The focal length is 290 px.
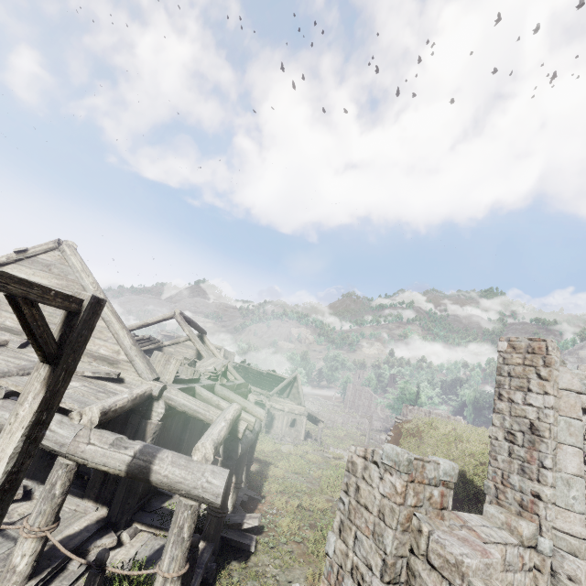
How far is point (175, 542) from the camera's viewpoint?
4.86 metres

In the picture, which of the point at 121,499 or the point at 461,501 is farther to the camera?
the point at 461,501

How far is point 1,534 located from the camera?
5590 mm

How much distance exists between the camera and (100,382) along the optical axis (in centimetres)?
732

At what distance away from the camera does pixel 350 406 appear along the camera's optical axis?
68938mm

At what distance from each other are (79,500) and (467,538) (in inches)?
318

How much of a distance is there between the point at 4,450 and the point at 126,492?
15.5 feet

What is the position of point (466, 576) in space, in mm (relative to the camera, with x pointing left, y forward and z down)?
(-2171, 3666, 3546)

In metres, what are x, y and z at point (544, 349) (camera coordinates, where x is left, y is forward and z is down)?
(-6.44, 7.51, 1.44)

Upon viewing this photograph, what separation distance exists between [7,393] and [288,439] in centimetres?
2616

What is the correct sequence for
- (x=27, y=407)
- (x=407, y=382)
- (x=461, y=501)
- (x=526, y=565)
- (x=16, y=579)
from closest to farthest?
(x=27, y=407) < (x=16, y=579) < (x=526, y=565) < (x=461, y=501) < (x=407, y=382)

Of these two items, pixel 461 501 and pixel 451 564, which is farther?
pixel 461 501

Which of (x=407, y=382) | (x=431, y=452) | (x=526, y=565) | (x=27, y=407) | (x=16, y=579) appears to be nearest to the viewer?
(x=27, y=407)

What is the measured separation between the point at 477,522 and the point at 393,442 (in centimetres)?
1069

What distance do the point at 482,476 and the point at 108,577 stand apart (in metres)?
13.0

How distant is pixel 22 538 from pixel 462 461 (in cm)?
1458

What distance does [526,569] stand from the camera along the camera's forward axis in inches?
241

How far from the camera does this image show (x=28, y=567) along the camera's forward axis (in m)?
4.73

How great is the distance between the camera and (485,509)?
22.5ft

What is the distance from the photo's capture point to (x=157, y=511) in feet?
25.2

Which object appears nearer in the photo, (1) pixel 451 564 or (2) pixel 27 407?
(2) pixel 27 407

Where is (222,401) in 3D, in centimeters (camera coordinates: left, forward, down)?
(238, 994, 368)

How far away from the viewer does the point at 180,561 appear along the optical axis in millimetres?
4816
